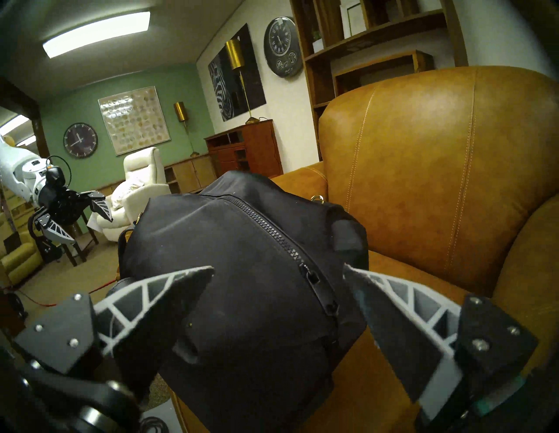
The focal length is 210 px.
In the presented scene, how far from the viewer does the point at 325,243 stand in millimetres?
202

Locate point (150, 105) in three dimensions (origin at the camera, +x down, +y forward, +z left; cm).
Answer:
(-199.8, 366.8, 236.0)

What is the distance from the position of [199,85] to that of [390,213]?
4.743 meters

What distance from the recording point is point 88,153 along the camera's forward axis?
3258 mm

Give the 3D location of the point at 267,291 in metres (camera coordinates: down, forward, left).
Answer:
(0.059, 0.153, 0.007)

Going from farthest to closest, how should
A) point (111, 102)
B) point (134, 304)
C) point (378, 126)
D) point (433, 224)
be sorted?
1. point (111, 102)
2. point (378, 126)
3. point (433, 224)
4. point (134, 304)

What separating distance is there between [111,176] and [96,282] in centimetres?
265.4

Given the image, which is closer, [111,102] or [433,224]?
[433,224]

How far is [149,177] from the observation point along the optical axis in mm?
2516

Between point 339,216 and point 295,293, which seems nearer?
point 295,293

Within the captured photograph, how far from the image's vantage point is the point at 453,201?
38.8 centimetres

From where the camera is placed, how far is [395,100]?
0.511m

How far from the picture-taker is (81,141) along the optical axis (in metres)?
3.152

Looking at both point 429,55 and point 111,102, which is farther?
point 111,102

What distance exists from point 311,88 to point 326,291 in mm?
1879

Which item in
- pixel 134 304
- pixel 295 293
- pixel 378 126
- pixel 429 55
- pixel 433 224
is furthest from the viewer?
pixel 429 55

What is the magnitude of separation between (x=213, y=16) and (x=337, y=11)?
197.5 centimetres

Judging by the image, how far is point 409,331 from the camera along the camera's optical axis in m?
0.063

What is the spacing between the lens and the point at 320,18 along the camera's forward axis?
131.7cm

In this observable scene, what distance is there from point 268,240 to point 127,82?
15.763 feet

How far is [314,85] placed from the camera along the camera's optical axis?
1.676 metres

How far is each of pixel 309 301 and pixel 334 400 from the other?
0.199 metres

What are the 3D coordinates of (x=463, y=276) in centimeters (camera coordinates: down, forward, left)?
(13.3, 37.5, -38.5)
